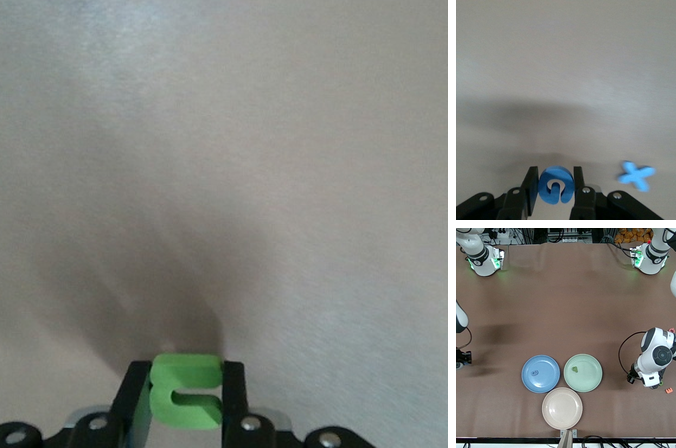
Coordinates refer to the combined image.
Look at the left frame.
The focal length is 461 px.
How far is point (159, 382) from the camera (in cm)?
14.9
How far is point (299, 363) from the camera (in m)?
0.17
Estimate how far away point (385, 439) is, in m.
0.18
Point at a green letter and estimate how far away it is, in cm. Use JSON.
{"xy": [167, 380], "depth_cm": 14.9}
